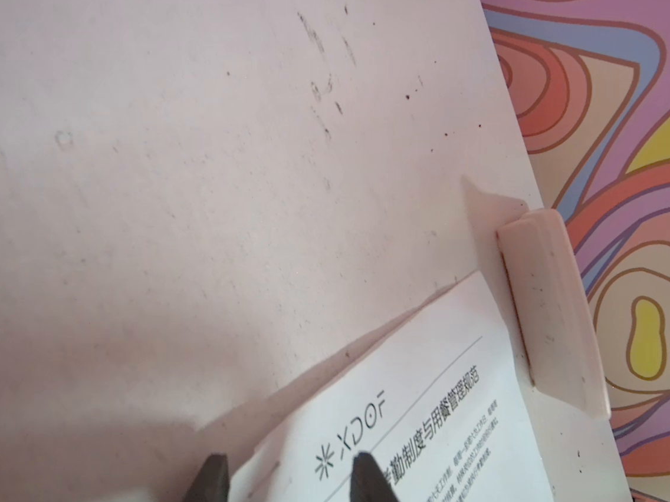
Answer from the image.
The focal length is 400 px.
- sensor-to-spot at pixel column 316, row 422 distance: 0.125 m
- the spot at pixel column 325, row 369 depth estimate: 0.134 m
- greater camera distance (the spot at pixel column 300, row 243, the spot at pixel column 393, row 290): the spot at pixel column 393, row 290
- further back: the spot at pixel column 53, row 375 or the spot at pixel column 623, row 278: the spot at pixel column 623, row 278
